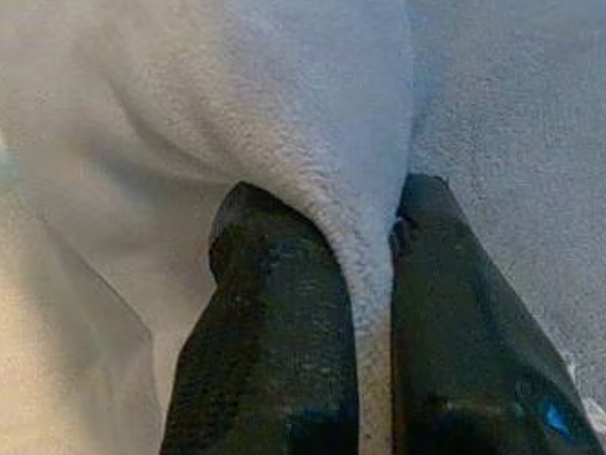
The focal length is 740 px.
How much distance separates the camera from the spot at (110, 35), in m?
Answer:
0.103
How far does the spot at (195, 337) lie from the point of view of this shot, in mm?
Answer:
70
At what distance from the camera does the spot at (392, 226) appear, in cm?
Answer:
7.7
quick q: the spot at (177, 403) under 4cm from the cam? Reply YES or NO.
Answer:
NO
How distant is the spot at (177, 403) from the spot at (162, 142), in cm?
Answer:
3.9
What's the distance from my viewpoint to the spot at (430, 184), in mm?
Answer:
83
